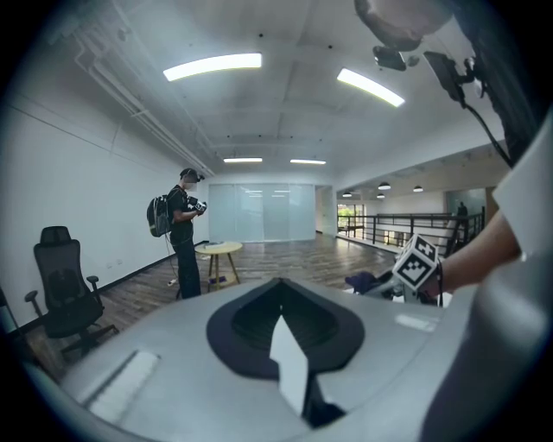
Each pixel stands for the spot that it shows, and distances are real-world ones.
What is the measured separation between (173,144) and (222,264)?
2589 millimetres

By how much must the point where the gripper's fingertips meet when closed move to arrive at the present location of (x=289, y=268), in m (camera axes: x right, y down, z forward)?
(0.246, 0.915, 2.225)

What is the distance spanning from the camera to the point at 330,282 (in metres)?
1.734

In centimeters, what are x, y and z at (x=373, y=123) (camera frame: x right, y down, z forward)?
(239.1, -230.1, 234.8)

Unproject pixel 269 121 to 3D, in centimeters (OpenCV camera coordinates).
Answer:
(-17.7, -236.9, 282.2)

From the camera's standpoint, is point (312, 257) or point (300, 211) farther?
point (300, 211)

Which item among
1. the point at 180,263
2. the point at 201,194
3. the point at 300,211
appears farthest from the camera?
the point at 300,211

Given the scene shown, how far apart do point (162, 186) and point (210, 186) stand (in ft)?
6.528

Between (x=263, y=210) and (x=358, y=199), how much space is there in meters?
3.578

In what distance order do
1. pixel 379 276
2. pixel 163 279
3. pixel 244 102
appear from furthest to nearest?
pixel 244 102
pixel 163 279
pixel 379 276

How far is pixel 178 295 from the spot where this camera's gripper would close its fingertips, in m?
1.934

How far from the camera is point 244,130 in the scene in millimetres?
3134

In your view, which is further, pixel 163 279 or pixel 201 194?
pixel 201 194

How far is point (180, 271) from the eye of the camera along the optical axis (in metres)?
1.147

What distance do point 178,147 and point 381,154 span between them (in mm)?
4652

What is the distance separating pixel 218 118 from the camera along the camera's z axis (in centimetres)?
255.7

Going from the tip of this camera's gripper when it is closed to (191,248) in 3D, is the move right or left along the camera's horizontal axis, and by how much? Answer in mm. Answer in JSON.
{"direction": "left", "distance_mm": 894}

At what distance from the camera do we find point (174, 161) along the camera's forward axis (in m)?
2.624

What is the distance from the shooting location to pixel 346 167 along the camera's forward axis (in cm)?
401.4

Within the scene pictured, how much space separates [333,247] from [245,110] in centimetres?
414.8

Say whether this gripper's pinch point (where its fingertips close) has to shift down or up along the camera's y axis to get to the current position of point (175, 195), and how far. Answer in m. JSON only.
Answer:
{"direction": "up", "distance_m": 0.259}

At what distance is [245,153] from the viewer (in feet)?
13.760

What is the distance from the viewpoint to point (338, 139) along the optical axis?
3376 mm

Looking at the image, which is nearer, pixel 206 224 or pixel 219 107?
pixel 219 107

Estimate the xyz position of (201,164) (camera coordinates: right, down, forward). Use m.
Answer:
(-2.029, -1.419, 3.141)

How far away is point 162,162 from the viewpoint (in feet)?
7.195

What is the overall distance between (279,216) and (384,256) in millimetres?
3260
